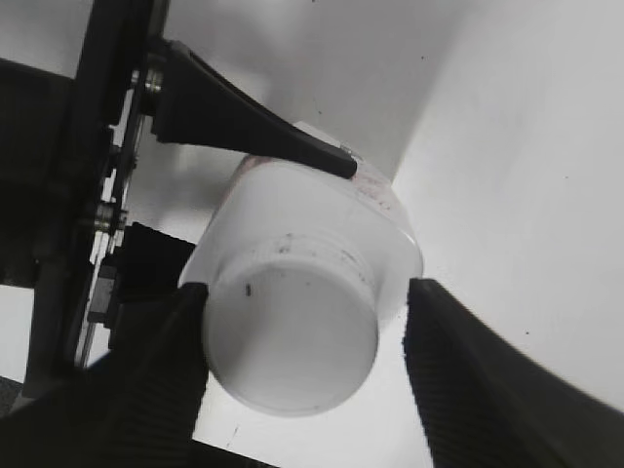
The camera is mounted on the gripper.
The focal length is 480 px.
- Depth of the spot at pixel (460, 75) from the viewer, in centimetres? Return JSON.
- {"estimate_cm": 19.8}
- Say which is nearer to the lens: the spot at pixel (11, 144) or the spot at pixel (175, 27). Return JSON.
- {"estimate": "spot at pixel (11, 144)"}
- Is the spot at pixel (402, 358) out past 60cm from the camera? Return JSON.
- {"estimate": false}
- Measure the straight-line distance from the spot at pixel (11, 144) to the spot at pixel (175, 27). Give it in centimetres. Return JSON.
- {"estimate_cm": 9.7}
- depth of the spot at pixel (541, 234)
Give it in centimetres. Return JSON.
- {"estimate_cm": 22.3}
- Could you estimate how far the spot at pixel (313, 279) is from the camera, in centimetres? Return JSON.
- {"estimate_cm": 9.5}
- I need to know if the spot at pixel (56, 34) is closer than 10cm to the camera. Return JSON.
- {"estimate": false}
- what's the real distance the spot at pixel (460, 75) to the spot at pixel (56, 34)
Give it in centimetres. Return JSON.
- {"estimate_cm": 16.9}
